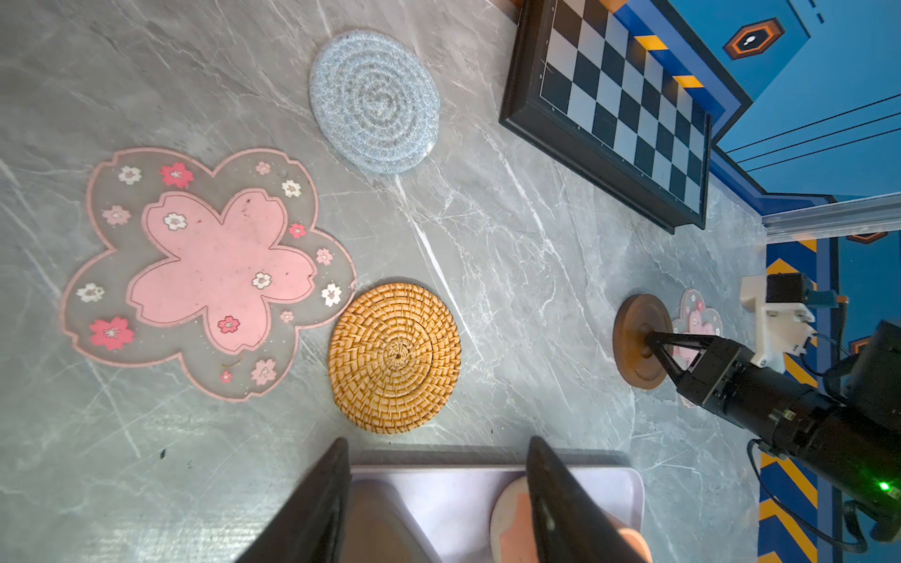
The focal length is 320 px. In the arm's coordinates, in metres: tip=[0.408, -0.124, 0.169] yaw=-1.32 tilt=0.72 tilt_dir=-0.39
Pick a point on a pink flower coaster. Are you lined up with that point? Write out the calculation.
Pink flower coaster: pixel (204, 288)
Going straight down, the gripper lands at: (337, 371)
Gap right in the picture ≈ -0.079 m
Gap up in the picture ≈ 0.054 m
Picture right, in the arm's axes = (cos(yaw), sin(yaw)) = (cos(-1.32), sin(-1.32)) = (0.248, -0.969)
Picture up, in the arm's axes = (-sin(yaw), cos(yaw)) = (0.969, 0.248)
Move = gap right × picture right + gap up × picture up = -0.079 × (0.248, -0.969) + 0.054 × (0.969, 0.248) = (0.033, 0.090) m
New position = tip + move = (0.408, -0.124) + (0.033, 0.090) = (0.441, -0.034) m
Distance to move = √(0.033² + 0.090²) = 0.096 m
Lined up (within 0.02 m)? 0.096 ≥ 0.02, so no
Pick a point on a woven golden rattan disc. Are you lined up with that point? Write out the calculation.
Woven golden rattan disc: pixel (395, 338)
Going straight down, the gripper lands at: (337, 371)
Gap right in the picture ≈ 0.044 m
Gap up in the picture ≈ 0.020 m
Picture right, in the arm's axes = (cos(yaw), sin(yaw)) = (cos(-1.32), sin(-1.32)) = (0.248, -0.969)
Picture up, in the arm's axes = (-sin(yaw), cos(yaw)) = (0.969, 0.248)
Move = gap right × picture right + gap up × picture up = 0.044 × (0.248, -0.969) + 0.020 × (0.969, 0.248) = (0.030, -0.038) m
New position = tip + move = (0.408, -0.124) + (0.030, -0.038) = (0.438, -0.162) m
Distance to move = √(0.030² + (-0.038)²) = 0.048 m
Lined up (within 0.02 m)? 0.048 ≥ 0.02, so no
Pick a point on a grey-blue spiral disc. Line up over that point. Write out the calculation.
Grey-blue spiral disc: pixel (373, 92)
Going straight down, the gripper lands at: (337, 371)
Gap right in the picture ≈ 0.024 m
Gap up in the picture ≈ 0.202 m
Picture right, in the arm's axes = (cos(yaw), sin(yaw)) = (cos(-1.32), sin(-1.32)) = (0.248, -0.969)
Picture up, in the arm's axes = (-sin(yaw), cos(yaw)) = (0.969, 0.248)
Move = gap right × picture right + gap up × picture up = 0.024 × (0.248, -0.969) + 0.202 × (0.969, 0.248) = (0.202, 0.027) m
New position = tip + move = (0.408, -0.124) + (0.202, 0.027) = (0.610, -0.097) m
Distance to move = √(0.202² + 0.027²) = 0.204 m
Lined up before moving (within 0.02 m)? 0.204 ≥ 0.02, so no
